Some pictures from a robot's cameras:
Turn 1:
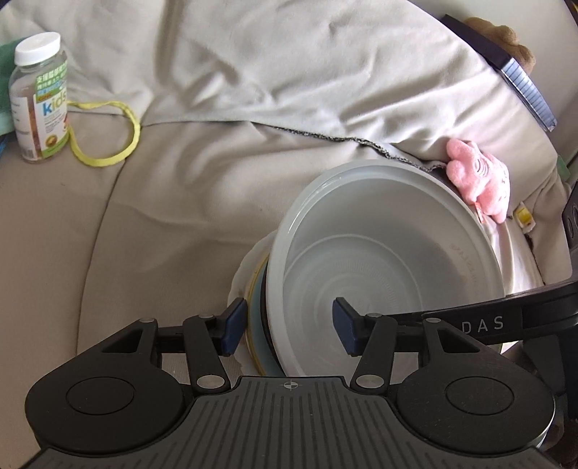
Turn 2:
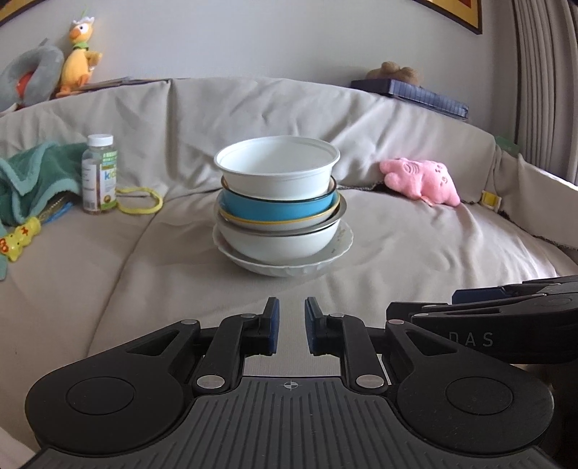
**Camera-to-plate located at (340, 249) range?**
The scene depth at the plate located at (340, 249) is 32.6 centimeters.

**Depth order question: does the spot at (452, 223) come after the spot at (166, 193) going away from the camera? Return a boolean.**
False

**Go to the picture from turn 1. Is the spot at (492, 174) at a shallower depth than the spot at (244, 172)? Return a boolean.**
False

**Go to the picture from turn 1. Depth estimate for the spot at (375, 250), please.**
The distance between the lens and the spot at (375, 250) is 16.2 centimeters.

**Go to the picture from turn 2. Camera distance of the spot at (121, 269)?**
The distance between the lens and the spot at (121, 269) is 34.6 centimeters.

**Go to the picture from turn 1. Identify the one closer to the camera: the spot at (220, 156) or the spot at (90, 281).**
Of the spot at (220, 156) and the spot at (90, 281), the shallower in depth is the spot at (90, 281).

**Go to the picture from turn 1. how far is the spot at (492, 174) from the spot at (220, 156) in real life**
The distance of the spot at (220, 156) from the spot at (492, 174) is about 55.0 centimeters.

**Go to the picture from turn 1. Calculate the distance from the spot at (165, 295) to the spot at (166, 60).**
The spot at (165, 295) and the spot at (166, 60) sit about 35.0 centimeters from each other.

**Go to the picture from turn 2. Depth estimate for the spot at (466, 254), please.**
In camera coordinates, the spot at (466, 254) has a depth of 41.6 centimeters.

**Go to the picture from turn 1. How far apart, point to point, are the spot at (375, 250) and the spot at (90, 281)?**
The spot at (375, 250) and the spot at (90, 281) are 25.8 centimeters apart.

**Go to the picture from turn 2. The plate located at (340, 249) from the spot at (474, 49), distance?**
The distance separating the plate located at (340, 249) and the spot at (474, 49) is roughly 134.0 centimeters.

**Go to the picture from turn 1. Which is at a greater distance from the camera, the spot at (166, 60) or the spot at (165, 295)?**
Between the spot at (166, 60) and the spot at (165, 295), the one lying at greater depth is the spot at (166, 60).

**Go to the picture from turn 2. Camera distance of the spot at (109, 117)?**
The spot at (109, 117) has a depth from the camera of 52.9 centimeters.

